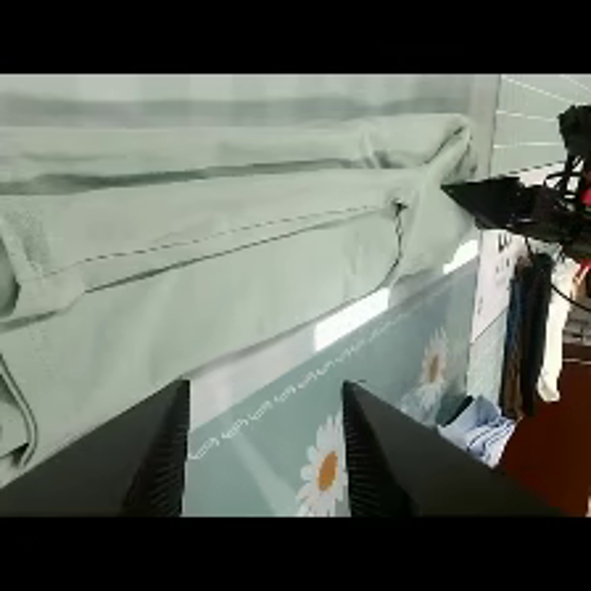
[request] Is pixel (x=404, y=133) located more distant from the camera compared to pixel (x=40, y=230)?
[reply] yes
[request] I'm checking: pixel (x=333, y=441) further than 50 inches from the camera?
[reply] no
[request] i need the depth for pixel (x=304, y=373)
[reply] 20.5 inches
[request] Quick one: depth of pixel (x=402, y=315)?
[reply] 27.6 inches
[request] please estimate depth for pixel (x=30, y=294)
[reply] 11.0 inches
